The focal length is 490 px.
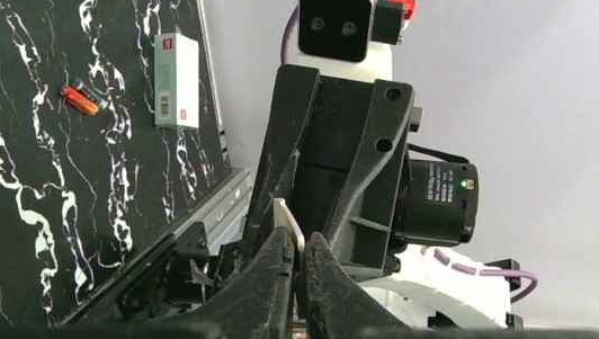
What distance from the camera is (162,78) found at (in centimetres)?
60.0

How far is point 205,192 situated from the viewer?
28.93 inches

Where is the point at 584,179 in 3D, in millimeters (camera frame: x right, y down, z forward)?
(428, 15, 720)

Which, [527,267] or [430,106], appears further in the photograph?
[527,267]

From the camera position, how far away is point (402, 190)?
1.065ft

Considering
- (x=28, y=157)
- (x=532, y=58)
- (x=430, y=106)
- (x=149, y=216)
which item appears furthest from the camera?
(x=430, y=106)

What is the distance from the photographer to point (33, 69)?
424mm

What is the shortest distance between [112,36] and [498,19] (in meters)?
0.501

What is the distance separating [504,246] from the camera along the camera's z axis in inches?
31.37

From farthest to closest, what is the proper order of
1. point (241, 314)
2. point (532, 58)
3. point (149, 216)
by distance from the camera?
point (532, 58), point (149, 216), point (241, 314)

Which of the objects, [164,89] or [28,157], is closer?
[28,157]

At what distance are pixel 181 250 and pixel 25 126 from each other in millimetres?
278

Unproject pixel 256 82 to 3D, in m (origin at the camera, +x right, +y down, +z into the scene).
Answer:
(-0.071, -0.143, 0.808)

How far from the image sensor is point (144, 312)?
0.571 metres

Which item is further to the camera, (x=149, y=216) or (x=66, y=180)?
(x=149, y=216)

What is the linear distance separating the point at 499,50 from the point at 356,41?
48.7 centimetres

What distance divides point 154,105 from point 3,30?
0.218m

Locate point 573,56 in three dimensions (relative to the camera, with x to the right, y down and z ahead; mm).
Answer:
(376, -154, 660)

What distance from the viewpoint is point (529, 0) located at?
0.650m

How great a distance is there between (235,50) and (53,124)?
40.1 cm

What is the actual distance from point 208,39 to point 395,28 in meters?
0.531

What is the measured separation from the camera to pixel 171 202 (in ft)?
2.099

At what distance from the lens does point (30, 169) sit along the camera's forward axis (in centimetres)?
42.1
